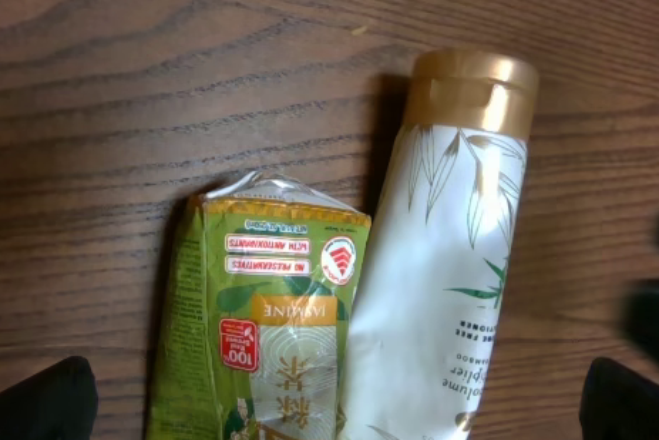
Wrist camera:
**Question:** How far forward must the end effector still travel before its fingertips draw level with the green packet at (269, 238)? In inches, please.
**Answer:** ~1.8 inches.

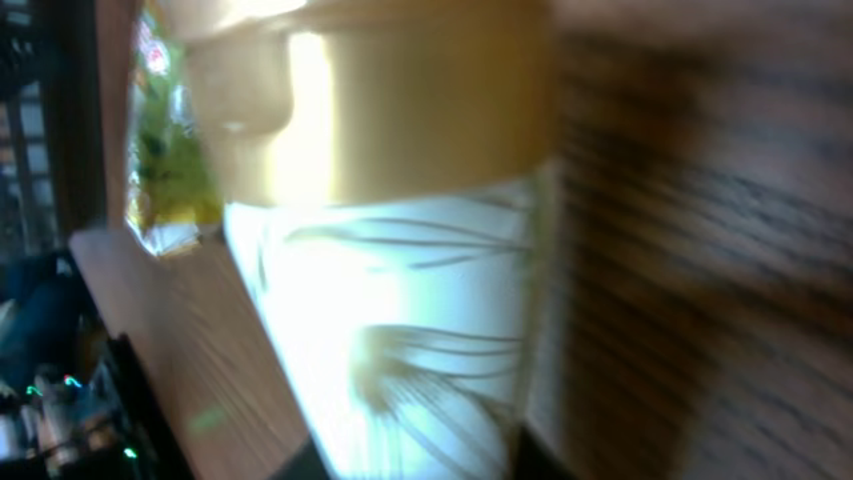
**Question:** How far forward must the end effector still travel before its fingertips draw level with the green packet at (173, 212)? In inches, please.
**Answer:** ~5.8 inches.

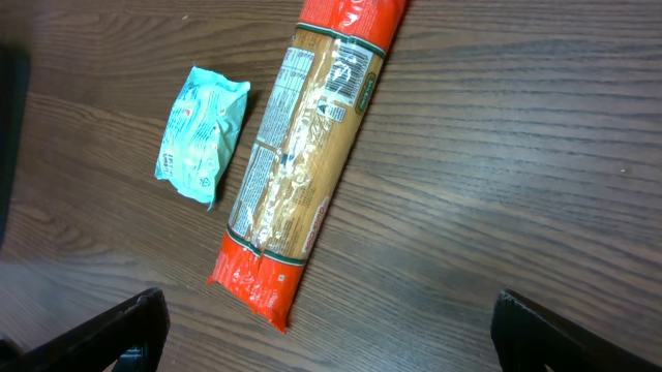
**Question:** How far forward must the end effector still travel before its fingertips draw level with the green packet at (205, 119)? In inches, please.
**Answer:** ~9.6 inches.

